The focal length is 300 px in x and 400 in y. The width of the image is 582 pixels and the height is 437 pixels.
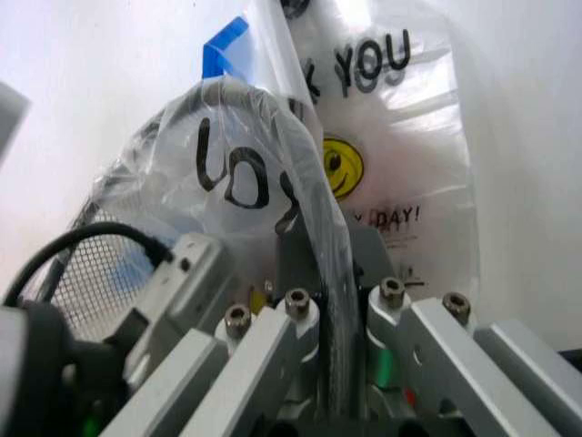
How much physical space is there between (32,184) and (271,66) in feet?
1.57

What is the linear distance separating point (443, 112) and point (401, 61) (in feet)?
0.19

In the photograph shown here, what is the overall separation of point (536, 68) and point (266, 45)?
30.3 cm

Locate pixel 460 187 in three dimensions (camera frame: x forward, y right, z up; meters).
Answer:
(0.320, 0.188, 0.028)

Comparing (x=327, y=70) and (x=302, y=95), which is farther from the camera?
(x=327, y=70)

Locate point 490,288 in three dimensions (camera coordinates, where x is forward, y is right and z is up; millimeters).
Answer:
(416, 288, -71)

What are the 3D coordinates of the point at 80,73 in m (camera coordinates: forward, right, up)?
(0.421, -0.300, 0.160)

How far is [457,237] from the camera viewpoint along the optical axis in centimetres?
33.6

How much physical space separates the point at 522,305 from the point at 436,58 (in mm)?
306

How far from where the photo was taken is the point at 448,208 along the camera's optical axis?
330 mm

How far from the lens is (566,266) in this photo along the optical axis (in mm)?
391

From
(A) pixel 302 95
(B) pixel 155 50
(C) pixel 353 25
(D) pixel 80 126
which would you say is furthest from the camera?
(D) pixel 80 126

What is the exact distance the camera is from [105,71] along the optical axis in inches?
16.31

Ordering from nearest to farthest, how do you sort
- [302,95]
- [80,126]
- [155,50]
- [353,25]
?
[302,95]
[353,25]
[155,50]
[80,126]

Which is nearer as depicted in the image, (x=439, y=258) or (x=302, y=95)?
(x=302, y=95)

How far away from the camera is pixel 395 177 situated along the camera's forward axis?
0.34 m

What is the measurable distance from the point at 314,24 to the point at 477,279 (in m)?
0.29

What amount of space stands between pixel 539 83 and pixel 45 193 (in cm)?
72.7

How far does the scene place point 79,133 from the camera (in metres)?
0.45

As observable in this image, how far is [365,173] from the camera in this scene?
0.35 m

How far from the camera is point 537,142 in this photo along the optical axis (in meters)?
0.35

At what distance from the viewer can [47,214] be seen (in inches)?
20.28

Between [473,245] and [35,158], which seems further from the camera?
[35,158]
